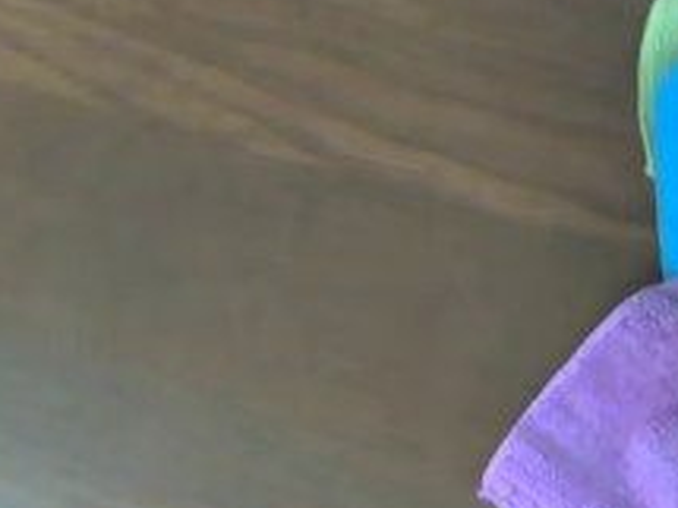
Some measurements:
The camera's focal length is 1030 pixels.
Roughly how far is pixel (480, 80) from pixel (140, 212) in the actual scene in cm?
Roughly 15.9 centimeters.
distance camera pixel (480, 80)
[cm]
Roughly 46.3 centimeters.
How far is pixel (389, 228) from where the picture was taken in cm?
Roughly 44.1 centimeters.
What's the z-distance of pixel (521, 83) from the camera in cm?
Roughly 46.4 centimeters.
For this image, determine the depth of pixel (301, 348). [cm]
Roughly 42.4 centimeters.
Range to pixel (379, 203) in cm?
Roughly 44.4 centimeters.
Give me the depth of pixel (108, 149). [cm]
Roughly 44.4 centimeters.
